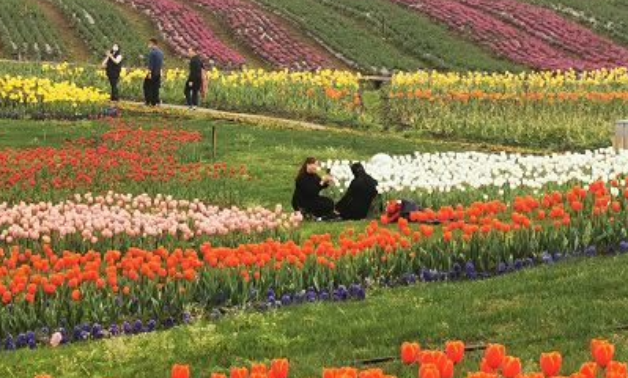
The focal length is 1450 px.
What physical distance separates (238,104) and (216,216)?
63.5 ft

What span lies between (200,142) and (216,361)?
671 inches

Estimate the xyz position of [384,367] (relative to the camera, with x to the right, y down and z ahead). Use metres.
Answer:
(0.60, 1.51, 12.25)

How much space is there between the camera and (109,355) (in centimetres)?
1332

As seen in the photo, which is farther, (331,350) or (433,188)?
(433,188)

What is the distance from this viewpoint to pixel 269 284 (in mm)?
15398

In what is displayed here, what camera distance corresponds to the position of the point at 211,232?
1860 centimetres

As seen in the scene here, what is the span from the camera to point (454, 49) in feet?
186

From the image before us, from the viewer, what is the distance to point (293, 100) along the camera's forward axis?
128 ft

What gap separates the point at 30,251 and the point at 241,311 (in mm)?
3975

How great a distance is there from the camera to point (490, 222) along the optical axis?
663 inches

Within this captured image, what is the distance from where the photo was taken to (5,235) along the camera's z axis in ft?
60.6

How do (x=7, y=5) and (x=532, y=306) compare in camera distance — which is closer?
(x=532, y=306)

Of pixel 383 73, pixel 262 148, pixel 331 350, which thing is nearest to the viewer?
pixel 331 350

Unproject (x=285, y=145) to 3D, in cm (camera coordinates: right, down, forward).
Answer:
(-60, -91, 3059)

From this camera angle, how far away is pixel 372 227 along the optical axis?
17515 millimetres

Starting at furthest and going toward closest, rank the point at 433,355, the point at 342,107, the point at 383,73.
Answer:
the point at 383,73, the point at 342,107, the point at 433,355

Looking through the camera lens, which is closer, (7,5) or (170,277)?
(170,277)

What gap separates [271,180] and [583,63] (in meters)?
31.1

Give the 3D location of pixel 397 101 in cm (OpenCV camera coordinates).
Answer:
(218, -229, 3850)

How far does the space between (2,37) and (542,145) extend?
97.7 ft

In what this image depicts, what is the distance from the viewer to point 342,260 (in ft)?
52.5

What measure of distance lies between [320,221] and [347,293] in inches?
215
